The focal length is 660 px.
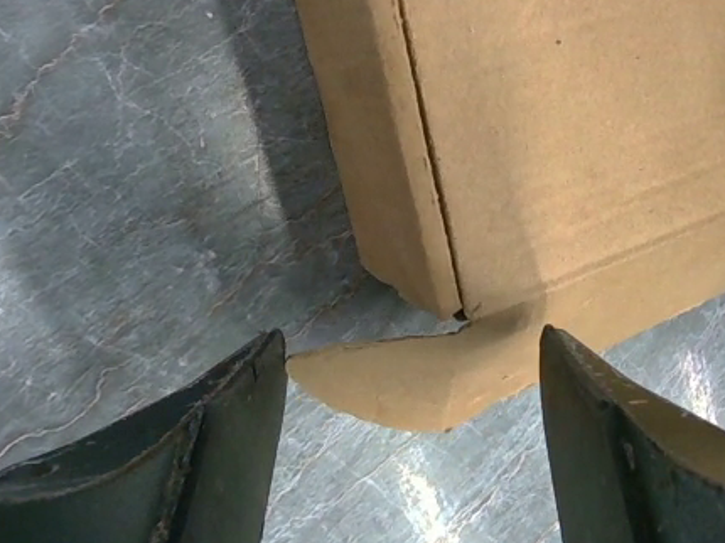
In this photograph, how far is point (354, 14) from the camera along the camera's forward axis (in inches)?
5.02

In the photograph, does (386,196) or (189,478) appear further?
(386,196)

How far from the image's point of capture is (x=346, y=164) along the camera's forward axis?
16.6 cm

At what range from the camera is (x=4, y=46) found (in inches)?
5.54

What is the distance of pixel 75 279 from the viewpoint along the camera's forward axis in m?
0.156

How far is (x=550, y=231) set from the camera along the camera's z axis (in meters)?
0.142

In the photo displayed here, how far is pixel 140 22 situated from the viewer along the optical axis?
0.490 ft

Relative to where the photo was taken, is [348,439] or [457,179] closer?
[457,179]

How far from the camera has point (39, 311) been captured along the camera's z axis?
0.508 feet

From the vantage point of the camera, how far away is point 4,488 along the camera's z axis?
71 mm

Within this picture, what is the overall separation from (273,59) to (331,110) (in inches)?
0.74

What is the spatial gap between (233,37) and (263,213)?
0.140 feet

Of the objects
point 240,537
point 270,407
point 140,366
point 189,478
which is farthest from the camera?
point 140,366

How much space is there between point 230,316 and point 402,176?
6.5 centimetres

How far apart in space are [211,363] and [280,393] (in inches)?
1.48

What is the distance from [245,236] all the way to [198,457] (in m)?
0.084

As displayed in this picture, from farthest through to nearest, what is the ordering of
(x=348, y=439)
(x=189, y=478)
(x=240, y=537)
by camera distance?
(x=348, y=439)
(x=240, y=537)
(x=189, y=478)

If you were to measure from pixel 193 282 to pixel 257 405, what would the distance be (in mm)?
54

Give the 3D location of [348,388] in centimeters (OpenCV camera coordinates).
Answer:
(-0.3, 2.9, 16.4)

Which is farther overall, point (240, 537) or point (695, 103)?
point (695, 103)

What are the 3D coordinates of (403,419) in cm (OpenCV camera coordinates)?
(1.0, 3.6, 16.2)

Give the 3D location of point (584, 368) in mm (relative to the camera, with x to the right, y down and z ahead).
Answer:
(39, 17, 113)

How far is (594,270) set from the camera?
150 millimetres
